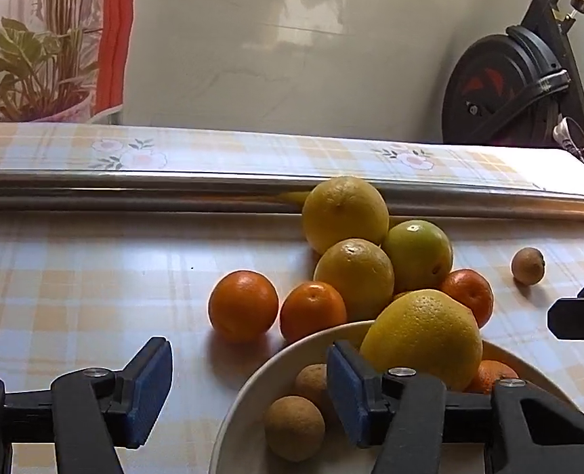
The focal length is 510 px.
Distance of the spot at [188, 360] relative to the spot at [290, 81], in centimeters? Just the number. Answer: 134.2
Where along the depth axis is the spot at [188, 360], counting from the camera, in centimeters? Just the number. Answer: 24.5
Which object lies further away from the lens, the spot at [290, 81] or the spot at [60, 109]? Answer: spot at [290, 81]
How far back from the lens is the spot at [551, 44], in centimeters? Just the number. Answer: 109.9
Which one is closer to the lens, the spot at [305, 267] or the spot at [397, 213], in this image? Answer: spot at [305, 267]
distance from the spot at [305, 267] to the spot at [247, 234], in centimeters? Just the number. Answer: 4.6
Tell me the distance between the camera and the spot at [247, 234]. (Unit: centimeters) Just the number. Answer: 34.2
